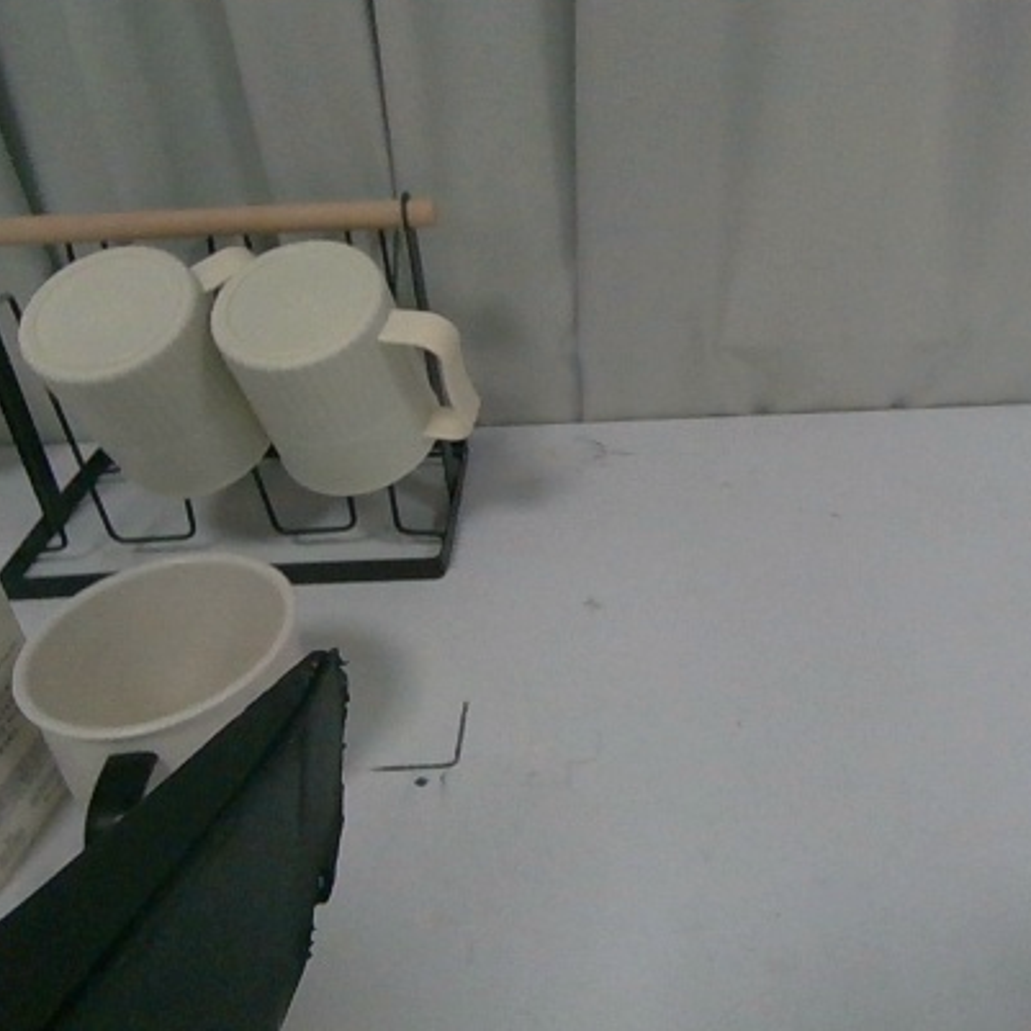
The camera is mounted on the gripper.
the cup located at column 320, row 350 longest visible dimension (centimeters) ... 11.8
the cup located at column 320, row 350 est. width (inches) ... 3.2
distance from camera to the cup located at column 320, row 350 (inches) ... 16.5
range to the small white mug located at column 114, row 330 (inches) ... 16.7
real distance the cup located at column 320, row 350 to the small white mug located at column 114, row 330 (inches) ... 3.5
